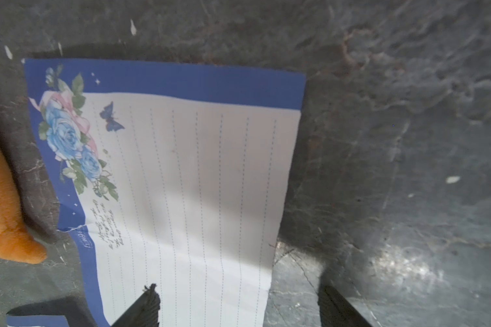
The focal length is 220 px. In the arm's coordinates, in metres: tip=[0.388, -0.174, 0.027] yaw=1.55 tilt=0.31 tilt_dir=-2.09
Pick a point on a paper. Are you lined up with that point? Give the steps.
Paper: pixel (164, 143)
Where the gripper would land: (245, 284)
Error right in the picture: about -0.034 m
Error up in the picture: about 0.062 m
Picture right, in the arm's axes = (cos(yaw), sin(yaw)) = (cos(1.55), sin(1.55)) = (0.021, 1.000)
Picture up, in the arm's axes = (-sin(yaw), cos(yaw)) = (-1.000, 0.021)
Move = error right * picture right + error up * picture up = -0.034 * (0.021, 1.000) + 0.062 * (-1.000, 0.021) = (-0.063, -0.033) m
Goal = tip + move = (0.388, -0.174) + (-0.063, -0.033) = (0.325, -0.207) m
Distance to move = sqrt((-0.063)^2 + (-0.033)^2) = 0.071 m
Lined up (within 0.02 m)? 0.071 >= 0.02, so no
